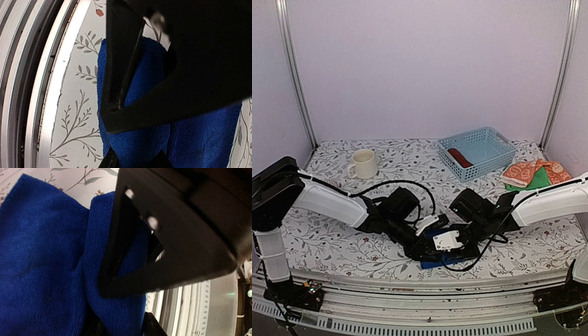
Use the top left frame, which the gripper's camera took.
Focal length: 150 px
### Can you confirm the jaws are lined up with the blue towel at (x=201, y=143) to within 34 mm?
no

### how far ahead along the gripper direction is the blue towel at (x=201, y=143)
1.9 cm

